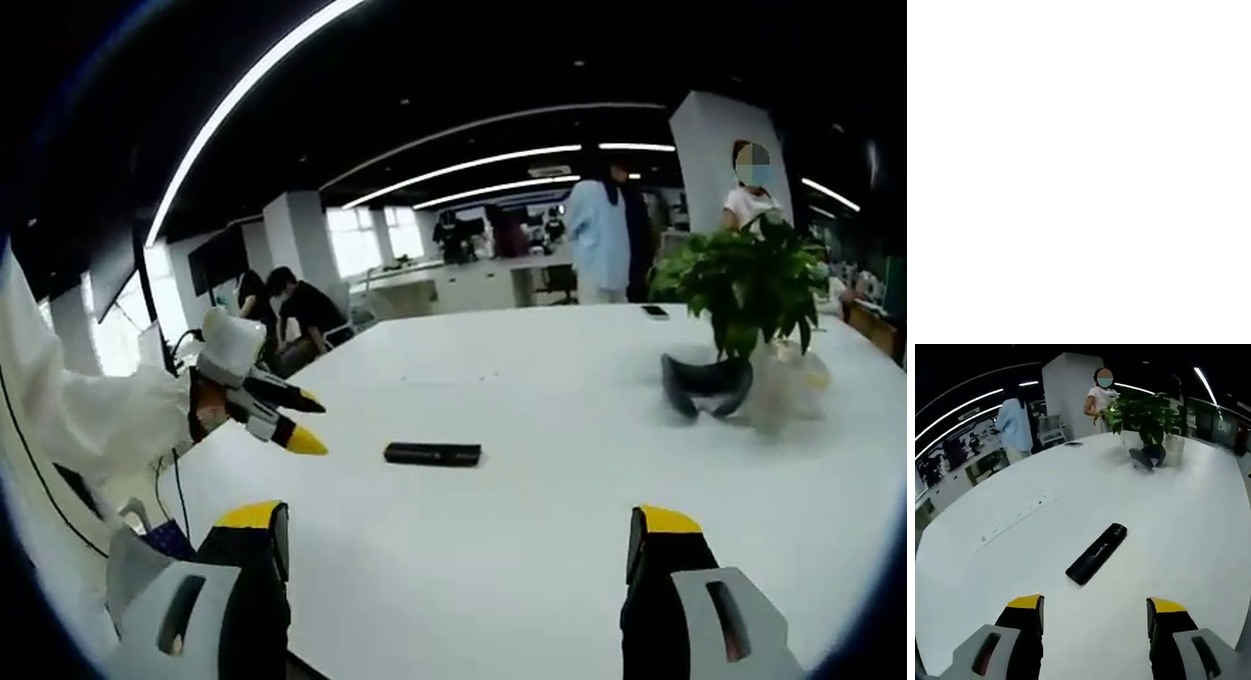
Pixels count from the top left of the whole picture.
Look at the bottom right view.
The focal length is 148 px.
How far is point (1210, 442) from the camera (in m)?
3.433
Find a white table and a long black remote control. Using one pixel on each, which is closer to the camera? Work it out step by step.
White table: at (1180, 526), depth ≈ 31.2 cm
Long black remote control: at (1096, 554), depth ≈ 26.5 cm
Compare the depths: 26.5 < 31.2
Closer to the camera: long black remote control
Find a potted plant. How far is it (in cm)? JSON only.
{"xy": [1142, 415], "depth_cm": 45.0}
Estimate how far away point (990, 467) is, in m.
2.148
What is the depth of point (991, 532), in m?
0.340
